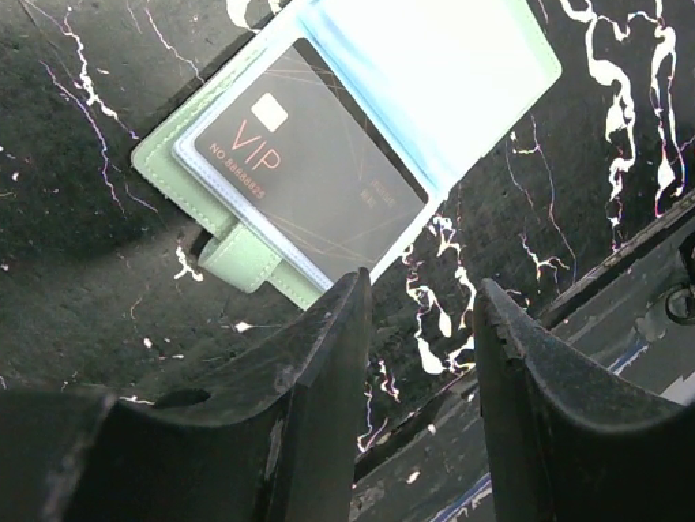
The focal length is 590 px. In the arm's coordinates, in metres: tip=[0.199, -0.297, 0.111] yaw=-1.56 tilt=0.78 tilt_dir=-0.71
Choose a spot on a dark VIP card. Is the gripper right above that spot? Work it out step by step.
Dark VIP card: pixel (295, 147)
Where the gripper would land: (300, 201)
Error right in the image ≈ 0.000 m
Error up in the image ≈ 0.020 m
Image right, in the arm's axes = (cos(yaw), sin(yaw)) = (cos(-1.56), sin(-1.56)) = (0.011, -1.000)
Image up, in the arm's axes = (-sin(yaw), cos(yaw)) = (1.000, 0.011)
Move = error right × image right + error up × image up = 0.000 × (0.011, -1.000) + 0.020 × (1.000, 0.011) = (0.020, 0.000) m
Target = tip + move = (0.199, -0.297) + (0.020, 0.000) = (0.219, -0.297) m
Distance to move = √(0.020² + 0.000²) = 0.02000 m
Lined up (within 0.02 m)? 0.02000 ≥ 0.02, so no
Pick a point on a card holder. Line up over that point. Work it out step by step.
Card holder: pixel (414, 21)
Where the gripper would land: (300, 201)
Error right in the image ≈ 0.051 m
Error up in the image ≈ 0.062 m
Image right, in the arm's axes = (cos(yaw), sin(yaw)) = (cos(-1.56), sin(-1.56)) = (0.011, -1.000)
Image up, in the arm's axes = (-sin(yaw), cos(yaw)) = (1.000, 0.011)
Move = error right × image right + error up × image up = 0.051 × (0.011, -1.000) + 0.062 × (1.000, 0.011) = (0.063, -0.050) m
Target = tip + move = (0.199, -0.297) + (0.063, -0.050) = (0.262, -0.347) m
Distance to move = √(0.063² + (-0.050)²) = 0.080 m
Lined up to begin with (within 0.02 m)? 0.080 ≥ 0.02, so no
